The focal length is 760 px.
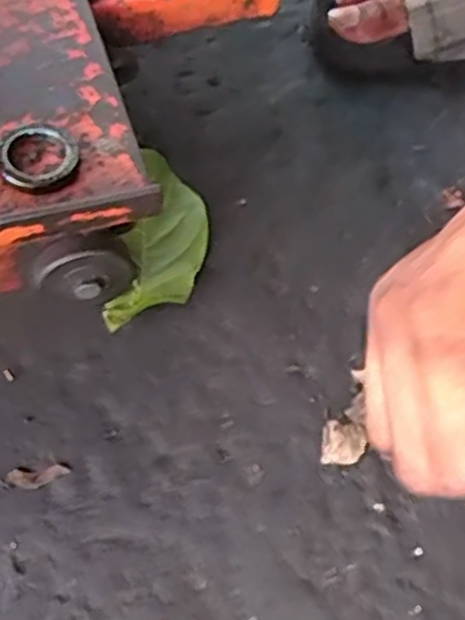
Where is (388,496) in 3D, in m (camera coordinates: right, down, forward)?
(0.078, 0.093, 0.382)

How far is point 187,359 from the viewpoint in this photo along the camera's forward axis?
414 mm

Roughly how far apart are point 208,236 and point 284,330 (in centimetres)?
7.5

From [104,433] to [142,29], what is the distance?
194mm

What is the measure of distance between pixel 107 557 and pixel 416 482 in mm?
172

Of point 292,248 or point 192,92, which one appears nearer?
point 292,248

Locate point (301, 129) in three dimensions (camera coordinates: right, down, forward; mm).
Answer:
(45, -117, 501)

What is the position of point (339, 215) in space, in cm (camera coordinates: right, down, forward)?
(6.5, -5.8, 46.8)

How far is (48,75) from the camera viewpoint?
0.905 ft

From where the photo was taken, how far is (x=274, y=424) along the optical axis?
39.7 cm

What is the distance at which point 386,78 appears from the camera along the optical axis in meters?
0.526

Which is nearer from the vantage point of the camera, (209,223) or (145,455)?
(145,455)

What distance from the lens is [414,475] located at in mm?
243

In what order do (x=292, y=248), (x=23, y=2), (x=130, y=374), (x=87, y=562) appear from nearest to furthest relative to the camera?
(x=23, y=2)
(x=87, y=562)
(x=130, y=374)
(x=292, y=248)

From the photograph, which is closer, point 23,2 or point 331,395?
point 23,2

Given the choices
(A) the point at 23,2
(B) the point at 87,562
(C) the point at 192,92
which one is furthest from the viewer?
(C) the point at 192,92

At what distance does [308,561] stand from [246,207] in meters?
0.211

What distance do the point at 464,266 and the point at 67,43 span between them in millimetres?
168

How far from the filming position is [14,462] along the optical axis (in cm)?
37.4

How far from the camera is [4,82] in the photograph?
27.3 centimetres

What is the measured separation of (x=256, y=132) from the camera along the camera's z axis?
0.497 m

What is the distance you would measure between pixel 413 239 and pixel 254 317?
11.3cm

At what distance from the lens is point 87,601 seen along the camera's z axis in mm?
344
